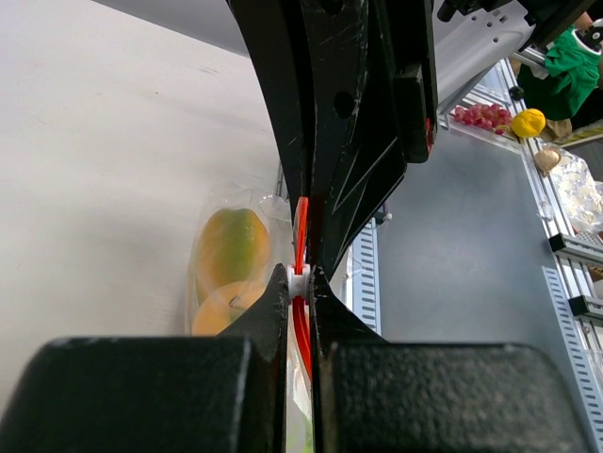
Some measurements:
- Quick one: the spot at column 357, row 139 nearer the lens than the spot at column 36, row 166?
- Yep
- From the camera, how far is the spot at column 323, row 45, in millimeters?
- 129 millimeters or so.
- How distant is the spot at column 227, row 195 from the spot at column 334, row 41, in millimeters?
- Roughly 363 millimeters in a straight line.
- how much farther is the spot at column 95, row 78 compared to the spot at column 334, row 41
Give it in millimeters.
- 358 millimeters more distance.
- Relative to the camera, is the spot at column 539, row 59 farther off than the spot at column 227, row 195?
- Yep
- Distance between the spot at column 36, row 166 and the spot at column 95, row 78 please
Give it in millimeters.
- Roughly 157 millimeters in a straight line.
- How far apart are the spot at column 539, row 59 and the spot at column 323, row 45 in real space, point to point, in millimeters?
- approx 1235 millimeters
